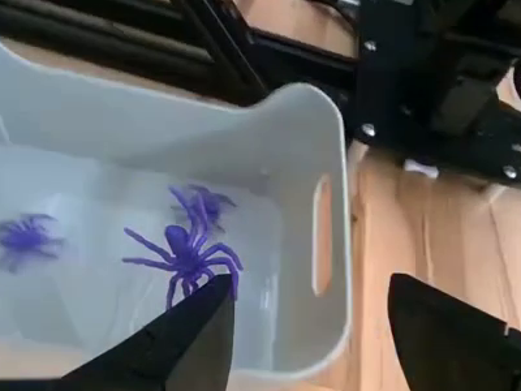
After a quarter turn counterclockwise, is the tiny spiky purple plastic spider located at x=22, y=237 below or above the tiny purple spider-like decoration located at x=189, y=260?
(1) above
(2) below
(2) below
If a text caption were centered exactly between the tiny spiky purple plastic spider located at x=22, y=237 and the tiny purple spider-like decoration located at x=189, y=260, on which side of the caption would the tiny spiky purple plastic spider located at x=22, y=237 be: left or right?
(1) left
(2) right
(1) left
